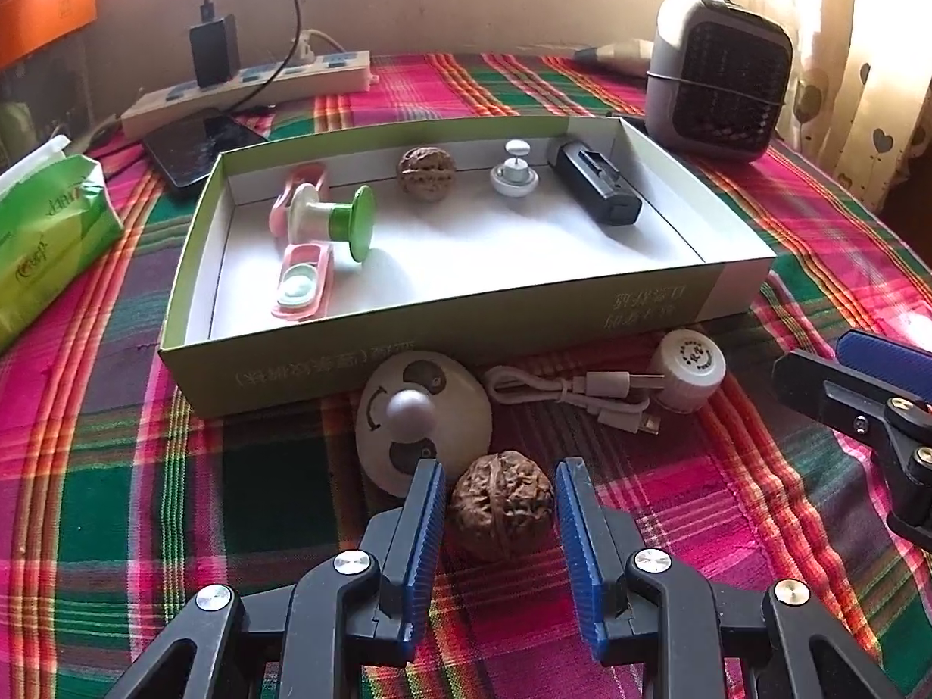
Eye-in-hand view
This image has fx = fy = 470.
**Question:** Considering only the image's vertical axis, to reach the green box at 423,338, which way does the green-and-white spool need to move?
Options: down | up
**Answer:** down

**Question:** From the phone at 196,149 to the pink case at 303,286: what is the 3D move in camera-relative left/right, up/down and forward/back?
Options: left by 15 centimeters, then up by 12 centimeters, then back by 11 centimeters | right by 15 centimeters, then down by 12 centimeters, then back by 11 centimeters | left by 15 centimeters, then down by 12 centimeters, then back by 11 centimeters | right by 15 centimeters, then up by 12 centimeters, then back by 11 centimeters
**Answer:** right by 15 centimeters, then down by 12 centimeters, then back by 11 centimeters

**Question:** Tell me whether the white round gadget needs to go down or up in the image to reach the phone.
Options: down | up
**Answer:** up

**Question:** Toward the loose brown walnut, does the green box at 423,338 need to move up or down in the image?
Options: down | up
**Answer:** down

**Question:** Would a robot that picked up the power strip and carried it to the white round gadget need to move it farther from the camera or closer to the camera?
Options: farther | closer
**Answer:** closer

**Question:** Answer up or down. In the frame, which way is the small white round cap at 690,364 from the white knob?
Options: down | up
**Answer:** down

